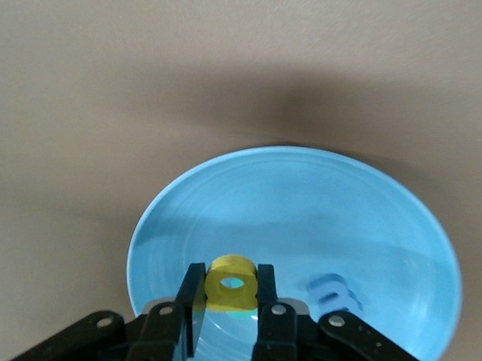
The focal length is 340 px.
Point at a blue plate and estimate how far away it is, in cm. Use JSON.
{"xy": [313, 213], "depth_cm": 20.4}
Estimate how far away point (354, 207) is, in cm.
19.8
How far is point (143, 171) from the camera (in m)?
0.218
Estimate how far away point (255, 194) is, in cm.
20.3
